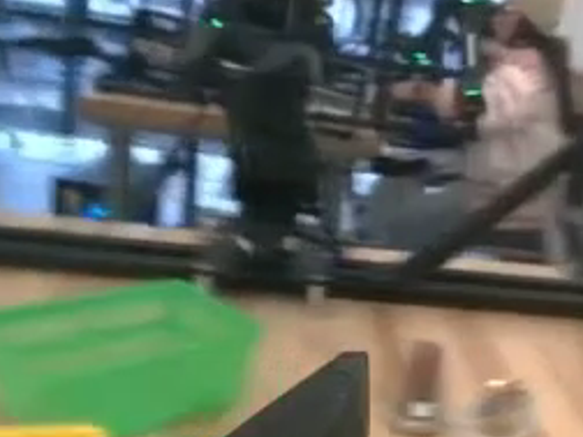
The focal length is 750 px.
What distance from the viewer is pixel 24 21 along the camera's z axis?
161.43 inches

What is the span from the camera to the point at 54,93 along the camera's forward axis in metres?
4.165

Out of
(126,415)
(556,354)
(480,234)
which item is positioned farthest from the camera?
(480,234)

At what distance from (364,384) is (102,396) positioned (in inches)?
14.69

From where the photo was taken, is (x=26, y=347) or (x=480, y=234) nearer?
(x=26, y=347)

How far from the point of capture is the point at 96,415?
0.445 meters

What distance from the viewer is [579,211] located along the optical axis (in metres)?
0.745

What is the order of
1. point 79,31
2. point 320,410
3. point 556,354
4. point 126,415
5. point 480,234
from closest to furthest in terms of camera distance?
1. point 320,410
2. point 126,415
3. point 556,354
4. point 480,234
5. point 79,31

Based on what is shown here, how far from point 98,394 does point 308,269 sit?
13.39 inches

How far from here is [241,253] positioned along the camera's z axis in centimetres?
76.0

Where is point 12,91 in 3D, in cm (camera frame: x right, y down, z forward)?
(-139.3, -64.6, 417.7)

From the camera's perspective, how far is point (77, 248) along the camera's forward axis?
0.775m

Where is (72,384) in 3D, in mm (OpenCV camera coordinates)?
(-115, 91, 429)

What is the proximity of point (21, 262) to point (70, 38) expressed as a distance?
3579 mm

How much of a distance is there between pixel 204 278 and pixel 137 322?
0.185m

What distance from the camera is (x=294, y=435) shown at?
7.6cm

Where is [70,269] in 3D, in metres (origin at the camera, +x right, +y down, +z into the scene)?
(-0.203, 0.049, 0.754)

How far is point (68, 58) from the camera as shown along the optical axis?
4.120 meters

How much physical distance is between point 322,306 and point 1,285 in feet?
0.927

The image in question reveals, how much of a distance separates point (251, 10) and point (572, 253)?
448mm

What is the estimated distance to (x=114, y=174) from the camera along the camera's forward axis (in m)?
2.170

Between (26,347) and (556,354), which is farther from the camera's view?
(556,354)
